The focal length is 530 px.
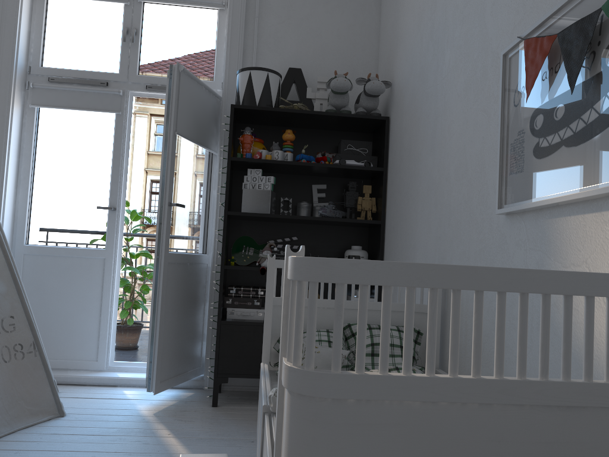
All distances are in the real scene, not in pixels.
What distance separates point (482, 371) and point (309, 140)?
2.04 metres

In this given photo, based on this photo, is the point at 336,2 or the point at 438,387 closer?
the point at 438,387

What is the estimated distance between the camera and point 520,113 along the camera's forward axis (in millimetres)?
1453

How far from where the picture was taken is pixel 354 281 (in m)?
0.67

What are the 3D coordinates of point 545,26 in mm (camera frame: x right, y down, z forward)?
(617, -527, 1349)

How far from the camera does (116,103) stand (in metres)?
3.41

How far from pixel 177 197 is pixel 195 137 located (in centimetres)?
40

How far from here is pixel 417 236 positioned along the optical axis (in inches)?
94.4

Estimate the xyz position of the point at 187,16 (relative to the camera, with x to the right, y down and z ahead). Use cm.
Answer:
(-78, -144, 351)

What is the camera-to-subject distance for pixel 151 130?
2549 centimetres

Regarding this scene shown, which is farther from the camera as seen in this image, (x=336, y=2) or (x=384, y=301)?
(x=336, y=2)

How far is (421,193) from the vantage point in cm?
238

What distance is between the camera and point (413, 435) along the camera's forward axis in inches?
26.5

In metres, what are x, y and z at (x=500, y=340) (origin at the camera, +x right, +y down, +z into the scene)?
(0.26, 0.14, 0.69)

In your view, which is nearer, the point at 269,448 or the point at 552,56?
the point at 269,448

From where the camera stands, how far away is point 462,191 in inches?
74.6

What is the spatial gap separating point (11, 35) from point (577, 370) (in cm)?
351

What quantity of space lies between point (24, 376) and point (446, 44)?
241 cm

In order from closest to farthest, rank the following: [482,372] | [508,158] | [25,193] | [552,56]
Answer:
[552,56], [508,158], [482,372], [25,193]

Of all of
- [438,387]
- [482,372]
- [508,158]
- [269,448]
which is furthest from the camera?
[482,372]

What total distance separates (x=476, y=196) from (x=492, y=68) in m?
0.42

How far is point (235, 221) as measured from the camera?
3.27 metres

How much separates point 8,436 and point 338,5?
304 centimetres
